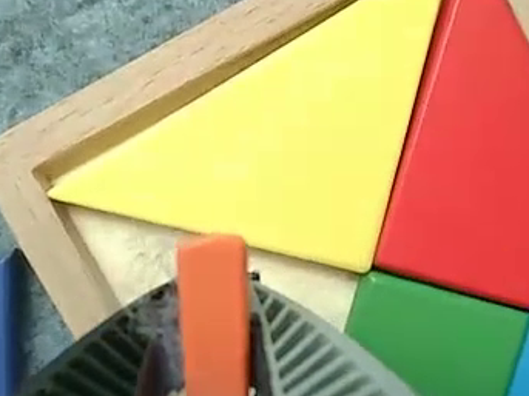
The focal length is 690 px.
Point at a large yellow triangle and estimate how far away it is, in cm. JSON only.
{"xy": [283, 137], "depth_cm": 14.0}
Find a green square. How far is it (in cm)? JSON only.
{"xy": [437, 345], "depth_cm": 14.2}
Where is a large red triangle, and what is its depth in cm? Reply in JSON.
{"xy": [498, 184], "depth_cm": 14.0}
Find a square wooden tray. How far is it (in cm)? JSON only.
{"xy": [252, 0], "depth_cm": 14.0}
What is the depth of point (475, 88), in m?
0.139
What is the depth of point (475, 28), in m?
0.139
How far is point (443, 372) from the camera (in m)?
0.142
